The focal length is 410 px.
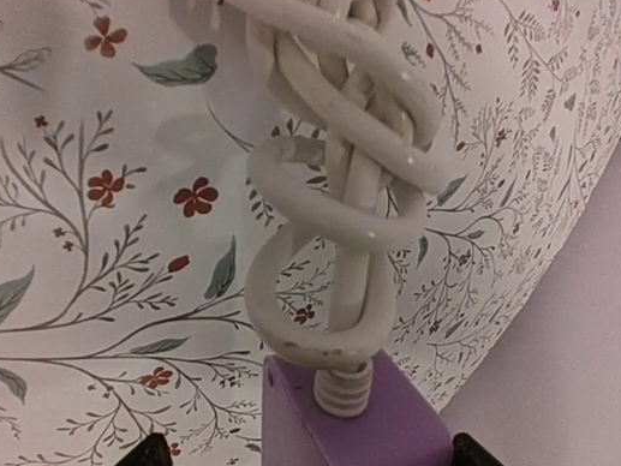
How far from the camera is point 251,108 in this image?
0.477ft

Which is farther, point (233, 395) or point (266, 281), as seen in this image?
point (233, 395)

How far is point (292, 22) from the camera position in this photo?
0.079 m

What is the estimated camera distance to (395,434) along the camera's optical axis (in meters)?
0.082

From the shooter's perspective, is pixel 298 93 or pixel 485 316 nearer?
pixel 298 93

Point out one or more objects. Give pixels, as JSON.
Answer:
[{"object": "white cord", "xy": [335, 171]}]

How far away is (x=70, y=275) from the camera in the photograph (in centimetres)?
13.2

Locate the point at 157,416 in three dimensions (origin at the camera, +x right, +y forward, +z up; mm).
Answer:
(-83, 197, -99)

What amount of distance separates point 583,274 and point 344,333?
0.639 meters

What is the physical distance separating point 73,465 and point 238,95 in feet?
0.688

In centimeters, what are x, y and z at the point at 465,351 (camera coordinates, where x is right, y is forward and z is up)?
(19.1, 46.5, -14.4)

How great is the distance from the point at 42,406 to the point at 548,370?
2.122 feet

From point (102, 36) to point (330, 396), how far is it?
0.116 metres

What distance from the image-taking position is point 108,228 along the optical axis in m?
0.134

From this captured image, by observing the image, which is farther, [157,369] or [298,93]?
[157,369]

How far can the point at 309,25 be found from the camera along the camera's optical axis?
0.078 metres

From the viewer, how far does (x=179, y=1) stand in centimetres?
11.0

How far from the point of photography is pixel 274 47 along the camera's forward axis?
0.287 ft
